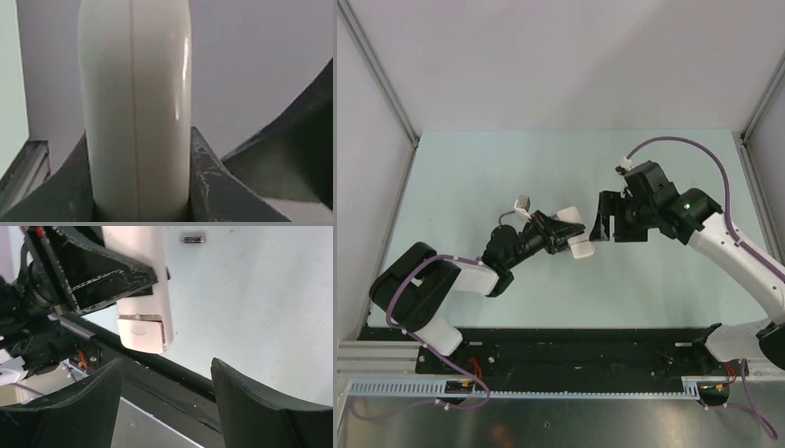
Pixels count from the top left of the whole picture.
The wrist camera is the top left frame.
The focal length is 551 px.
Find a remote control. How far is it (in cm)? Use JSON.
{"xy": [135, 90], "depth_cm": 8.2}
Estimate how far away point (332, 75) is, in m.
0.258
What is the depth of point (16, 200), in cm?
62.9
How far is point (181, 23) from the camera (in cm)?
8.4
